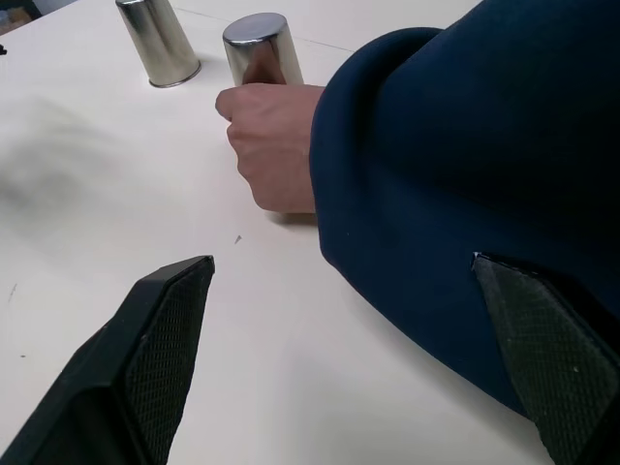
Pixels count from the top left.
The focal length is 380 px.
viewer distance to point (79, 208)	0.295m
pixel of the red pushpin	Not in frame
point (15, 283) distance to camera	0.256m
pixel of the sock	No sock in this image
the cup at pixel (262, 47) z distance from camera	0.263m
